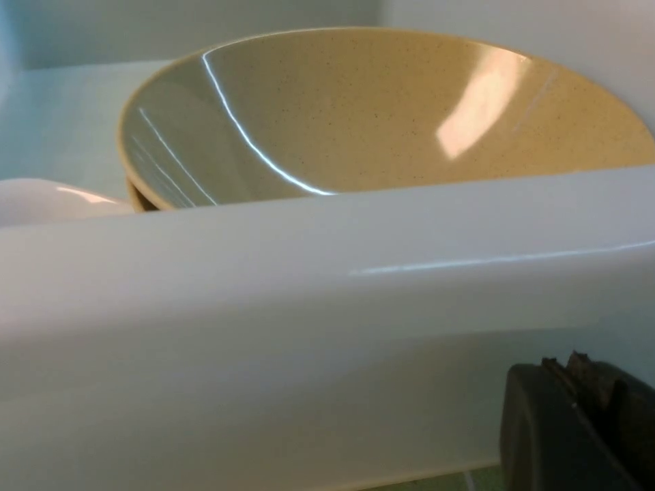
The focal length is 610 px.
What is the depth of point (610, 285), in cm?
14.3
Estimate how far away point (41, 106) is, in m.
0.505
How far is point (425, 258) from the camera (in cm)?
12.4
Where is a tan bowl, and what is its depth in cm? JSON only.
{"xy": [321, 111], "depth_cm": 35.1}
